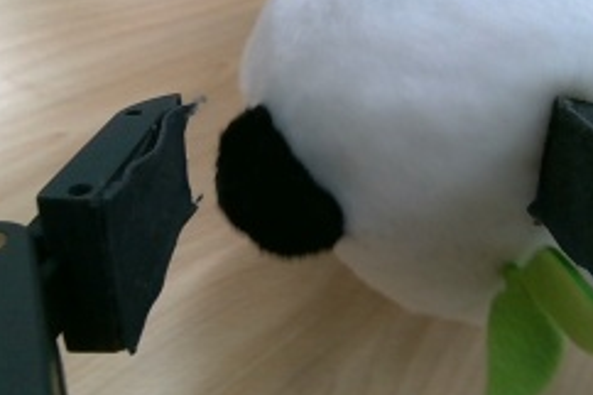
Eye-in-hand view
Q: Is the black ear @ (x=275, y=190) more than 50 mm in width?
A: no
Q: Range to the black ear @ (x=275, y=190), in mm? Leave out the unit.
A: 138
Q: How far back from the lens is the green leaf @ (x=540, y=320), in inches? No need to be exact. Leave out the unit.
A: 5
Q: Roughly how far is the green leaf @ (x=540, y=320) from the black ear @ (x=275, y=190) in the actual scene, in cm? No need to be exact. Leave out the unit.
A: 7
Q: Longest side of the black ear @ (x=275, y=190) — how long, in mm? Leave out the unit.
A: 40
